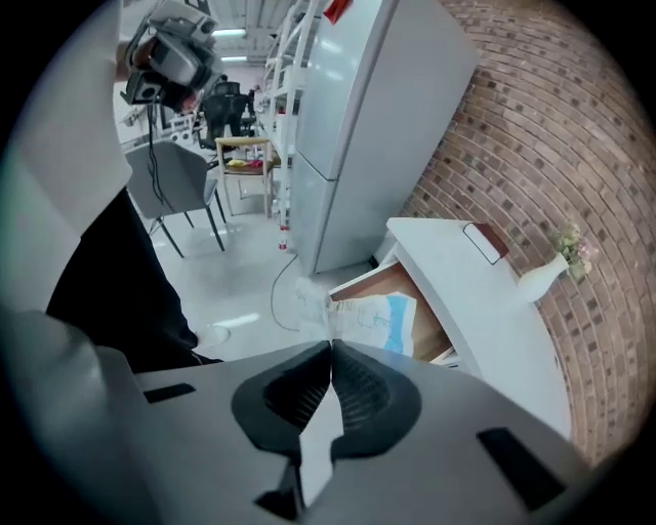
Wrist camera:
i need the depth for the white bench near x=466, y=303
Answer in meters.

0.27

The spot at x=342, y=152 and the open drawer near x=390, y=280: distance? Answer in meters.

0.50

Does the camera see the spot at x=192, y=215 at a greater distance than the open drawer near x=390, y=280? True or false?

True

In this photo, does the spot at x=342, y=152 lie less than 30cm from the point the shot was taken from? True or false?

False

